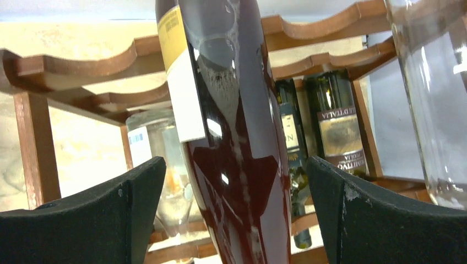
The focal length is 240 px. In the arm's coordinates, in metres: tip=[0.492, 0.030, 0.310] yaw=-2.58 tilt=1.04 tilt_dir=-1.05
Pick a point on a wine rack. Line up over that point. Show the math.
Wine rack: at (44, 79)
Spot straight below the gripper: (235, 160)
Offset right in the picture: about -0.152 m
Offset up in the picture: about 0.066 m
Picture right, in the arm's axes = (cos(yaw), sin(yaw)) = (cos(-2.58), sin(-2.58)) = (-0.846, -0.533)
Picture up, in the arm's axes = (-sin(yaw), cos(yaw)) = (0.533, -0.846)
Move = offset right * picture right + offset up * picture up = -0.152 * (-0.846, -0.533) + 0.066 * (0.533, -0.846) = (0.164, 0.025) m
New position = tip + move = (0.492, 0.030) + (0.164, 0.025) = (0.656, 0.055) m
Distance to move = sqrt(0.164^2 + 0.025^2) = 0.166 m
Lined up before the move (within 0.02 m)? 0.166 >= 0.02, so no
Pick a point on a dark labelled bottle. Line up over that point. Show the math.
Dark labelled bottle: at (297, 153)
Spot straight below the gripper: (235, 160)
Offset right in the picture: about 0.110 m
Offset up in the picture: about 0.019 m
Picture right, in the arm's axes = (cos(yaw), sin(yaw)) = (cos(-2.58), sin(-2.58)) = (-0.846, -0.533)
Picture up, in the arm's axes = (-sin(yaw), cos(yaw)) = (0.533, -0.846)
Move = offset right * picture right + offset up * picture up = 0.110 * (-0.846, -0.533) + 0.019 * (0.533, -0.846) = (-0.083, -0.075) m
New position = tip + move = (0.492, 0.030) + (-0.083, -0.075) = (0.409, -0.045) m
Distance to move = sqrt((-0.083)^2 + (-0.075)^2) = 0.112 m
Lined up before the move (within 0.02 m)? 0.112 >= 0.02, so no
